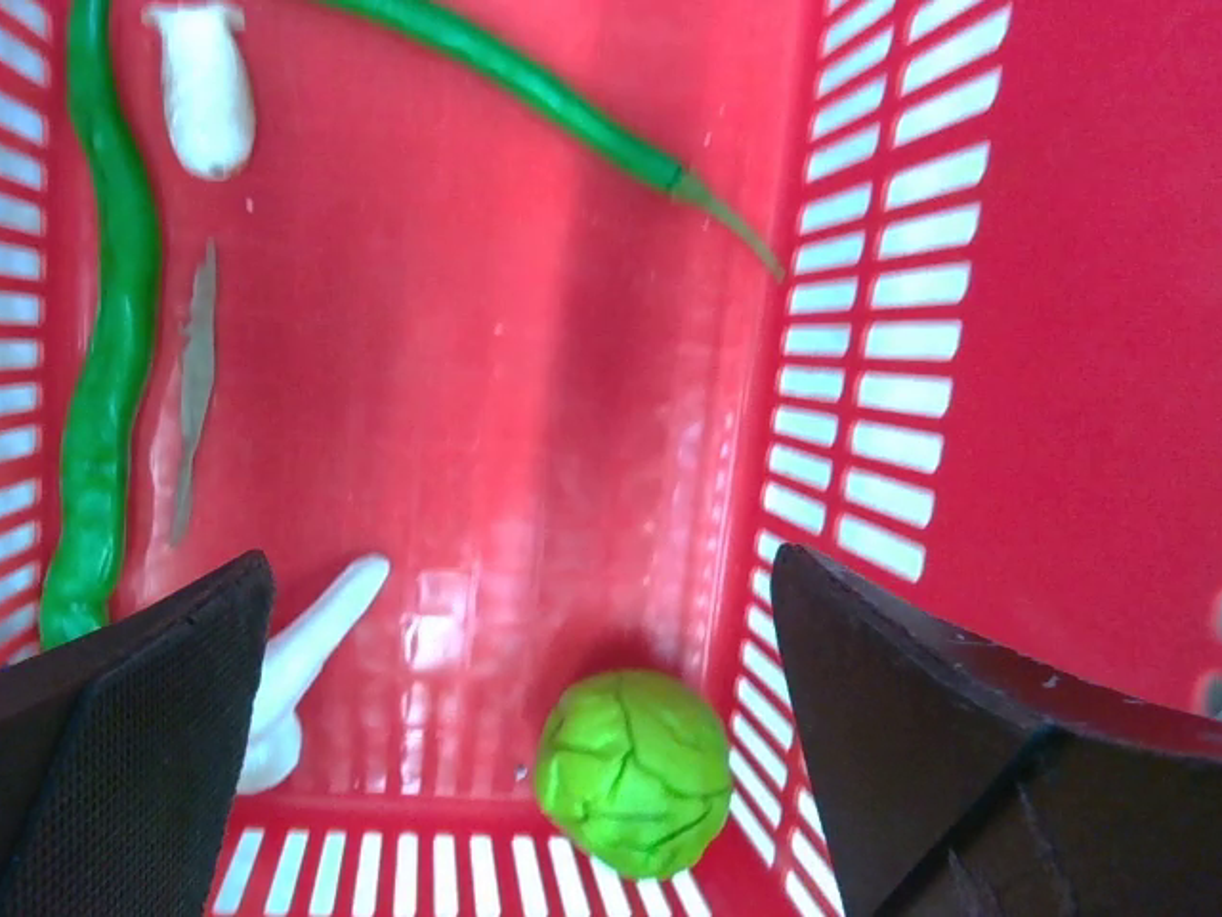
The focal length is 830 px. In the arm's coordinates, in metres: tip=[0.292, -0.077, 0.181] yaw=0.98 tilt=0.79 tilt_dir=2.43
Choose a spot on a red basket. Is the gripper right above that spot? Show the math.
Red basket: pixel (539, 405)
Spot straight below the gripper: (474, 472)
Error right in the image ≈ 0.024 m
Error up in the image ≈ 0.024 m
Image right, in the arm's axes = (cos(yaw), sin(yaw)) = (cos(0.98), sin(0.98)) = (0.557, 0.830)
Image up, in the arm's axes = (-sin(yaw), cos(yaw)) = (-0.830, 0.557)
Move = error right · image right + error up · image up = 0.024 · (0.557, 0.830) + 0.024 · (-0.830, 0.557) = (-0.007, 0.033) m
Target = tip + move = (0.292, -0.077) + (-0.007, 0.033) = (0.285, -0.044) m
Length of the move = √((-0.007)² + 0.033²) = 0.034 m
Lined up (within 0.02 m)? 0.034 ≥ 0.02, so no
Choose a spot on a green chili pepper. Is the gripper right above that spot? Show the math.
Green chili pepper: pixel (83, 574)
Spot straight below the gripper: (474, 472)
Error right in the image ≈ -0.133 m
Error up in the image ≈ -0.031 m
Image right, in the arm's axes = (cos(yaw), sin(yaw)) = (cos(0.98), sin(0.98)) = (0.557, 0.830)
Image up, in the arm's axes = (-sin(yaw), cos(yaw)) = (-0.830, 0.557)
Move = error right · image right + error up · image up = -0.133 · (0.557, 0.830) + (-0.031) · (-0.830, 0.557) = (-0.048, -0.128) m
Target = tip + move = (0.292, -0.077) + (-0.048, -0.128) = (0.244, -0.205) m
Length of the move = √((-0.048)² + (-0.128)²) = 0.137 m
Lined up (within 0.02 m)? 0.137 ≥ 0.02, so no
